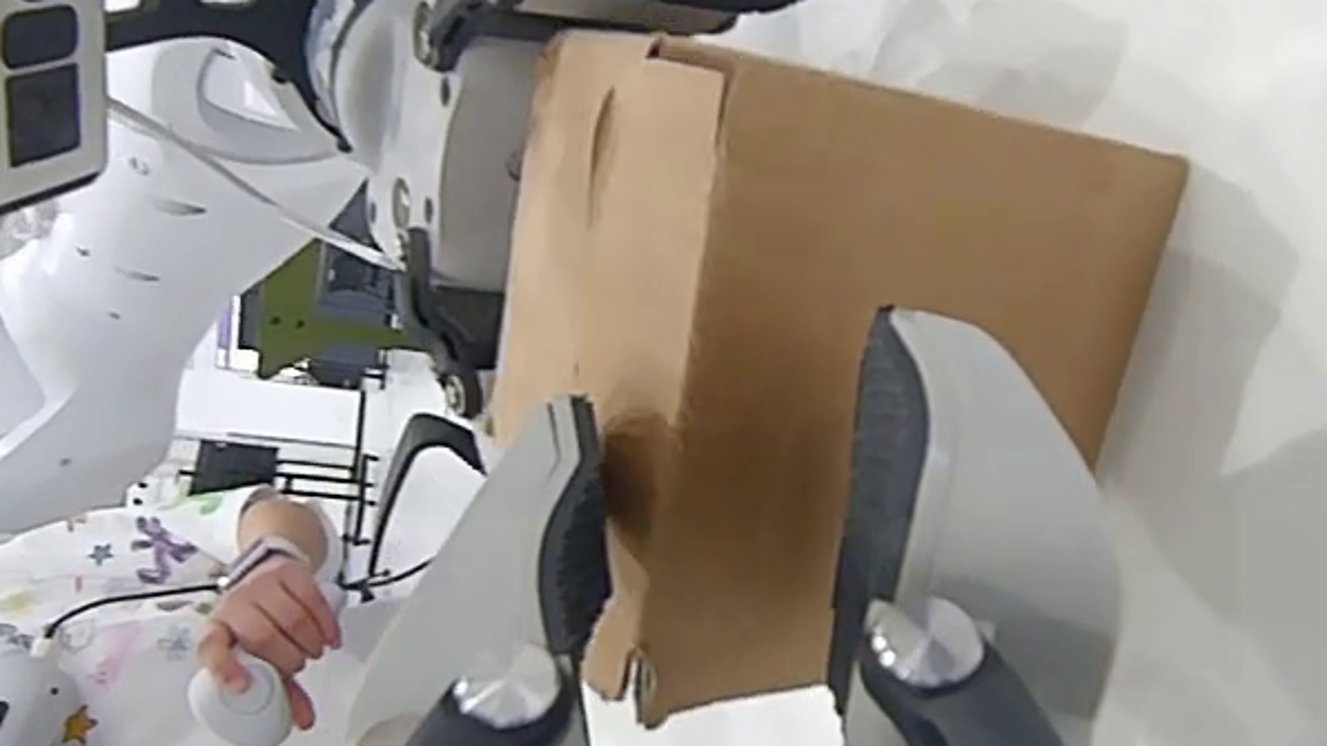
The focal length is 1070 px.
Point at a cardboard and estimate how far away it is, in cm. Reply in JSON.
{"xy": [718, 223], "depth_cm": 12.2}
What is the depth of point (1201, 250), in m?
0.149
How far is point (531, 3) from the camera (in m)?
0.179
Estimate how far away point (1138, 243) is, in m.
0.150
